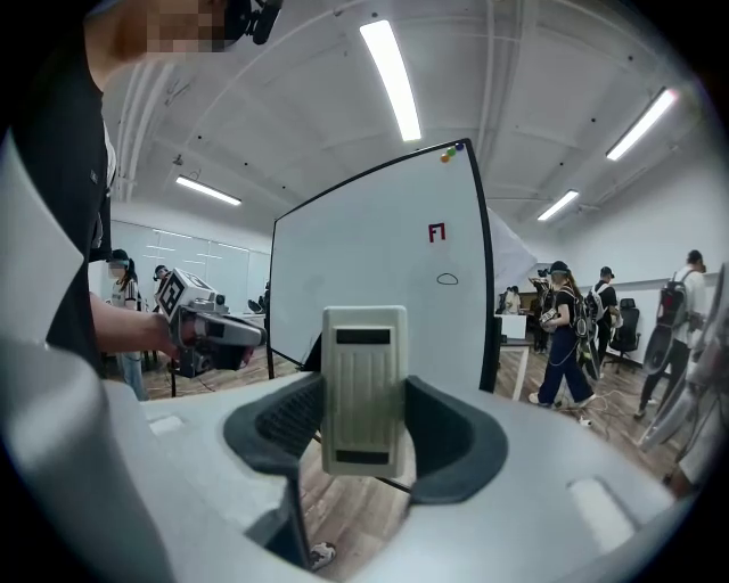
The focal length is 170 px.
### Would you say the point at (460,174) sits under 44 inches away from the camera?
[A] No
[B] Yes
B

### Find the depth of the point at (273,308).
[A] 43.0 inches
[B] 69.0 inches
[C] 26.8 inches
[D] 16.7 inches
A

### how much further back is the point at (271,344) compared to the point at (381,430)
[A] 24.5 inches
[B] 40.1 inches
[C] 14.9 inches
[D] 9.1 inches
B

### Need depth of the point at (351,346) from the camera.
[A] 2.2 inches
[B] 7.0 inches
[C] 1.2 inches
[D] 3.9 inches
D

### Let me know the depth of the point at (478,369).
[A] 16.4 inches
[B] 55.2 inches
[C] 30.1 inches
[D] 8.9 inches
A

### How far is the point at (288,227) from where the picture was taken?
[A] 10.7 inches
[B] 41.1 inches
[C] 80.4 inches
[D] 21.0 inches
B

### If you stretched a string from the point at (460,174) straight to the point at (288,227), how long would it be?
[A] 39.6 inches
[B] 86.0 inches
A

